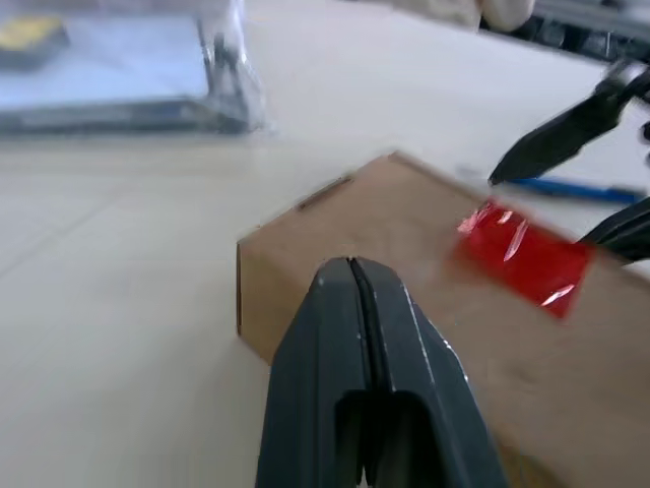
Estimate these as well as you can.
Query: Tell me the distance from the viewpoint to pixel x=569, y=338. Roughly is fine.
Result: Roughly 12 cm
Query: Tell me the distance from the viewpoint to pixel x=484, y=334. Roughly is fine.
Result: Roughly 12 cm
Query: Tell me the distance from the viewpoint to pixel x=589, y=296. Roughly is fine.
Result: Roughly 14 cm
